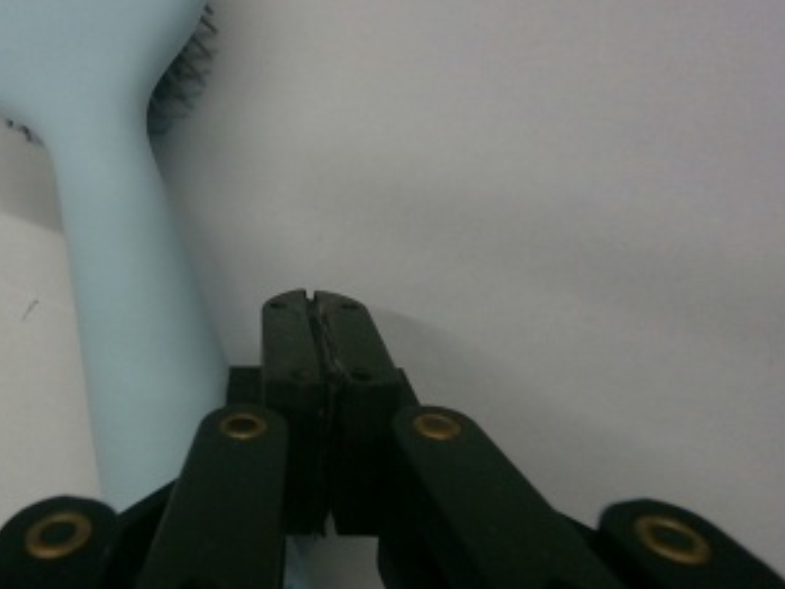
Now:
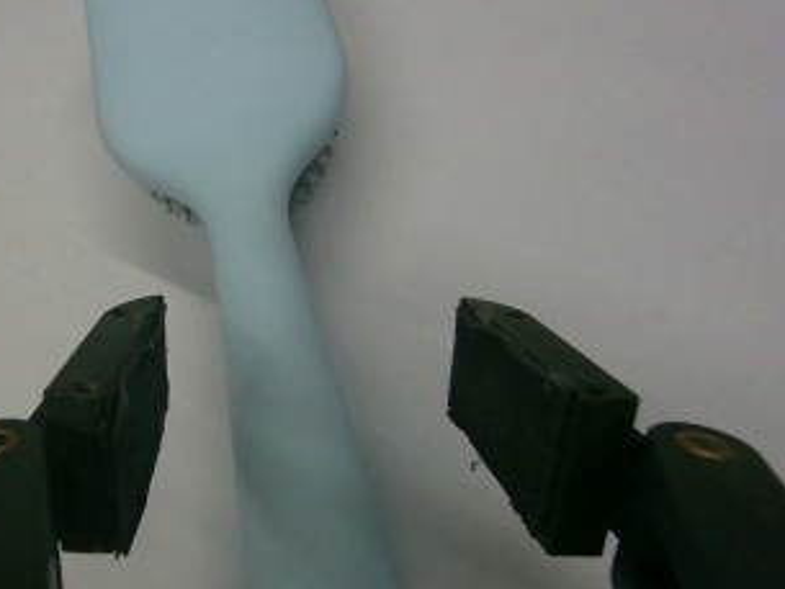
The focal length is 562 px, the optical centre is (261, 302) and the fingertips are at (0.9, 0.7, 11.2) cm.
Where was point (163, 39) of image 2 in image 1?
out of view
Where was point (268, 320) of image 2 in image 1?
[117, 241]
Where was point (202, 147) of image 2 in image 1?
[34, 54]
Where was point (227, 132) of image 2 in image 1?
[63, 33]
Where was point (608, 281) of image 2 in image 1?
[526, 177]
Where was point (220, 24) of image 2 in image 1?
out of view
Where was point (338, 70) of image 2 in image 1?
out of view
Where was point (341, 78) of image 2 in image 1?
out of view
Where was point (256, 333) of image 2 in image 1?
[103, 255]
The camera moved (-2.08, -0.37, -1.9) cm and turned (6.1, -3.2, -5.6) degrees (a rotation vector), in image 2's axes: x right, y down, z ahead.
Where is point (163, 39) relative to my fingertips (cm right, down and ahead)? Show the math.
Same point in image 1: out of view, so can't triangulate
Depth: about 15.2 cm
Right of the camera = (x - centre x) * depth / focal length = (163 - 261) * 15.2 / 562 = -2.7 cm
Down from the camera = (y - centre y) * depth / focal length = (39 - 302) * 15.2 / 562 = -7.1 cm
From the fingertips = (right, down, depth) - fingertips = (-2.7, -7.1, 15.2) - (0.9, 0.7, 11.2) = (-3.6, -7.8, 4.0) cm
Is that point where the fingertips would close? no
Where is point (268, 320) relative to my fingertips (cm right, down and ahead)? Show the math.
Same point in image 1: (117, 241)
Lens distortion: small
Corrected for the turn = (117, 241) rotated by (-6.1, 3.2, 5.6) degrees = (154, 289)
Shift in x = 154 - 268 = -114 px
Pixels from centre = 154 - 261 = -107 px
Depth = (focal length * move right - pixels from centre * move ahead) / shift = (562 * (-2.08) - (-107) * (-1.9)) / (-114) = (-1168.96 - 203.3) / (-114) = -1372.26 / (-114) = 12.0 cm
Right of the camera = (x - centre x) * depth / focal length = (268 - 261) * 12.0 / 562 = 0.1 cm
Down from the camera = (y - centre y) * depth / focal length = (320 - 302) * 12.0 / 562 = 0.4 cm
From the fingertips = (right, down, depth) - fingertips = (0.1, 0.4, 12.0) - (0.9, 0.7, 11.2) = (-0.8, -0.3, 0.8) cm
Is that point where the fingertips would close? maybe
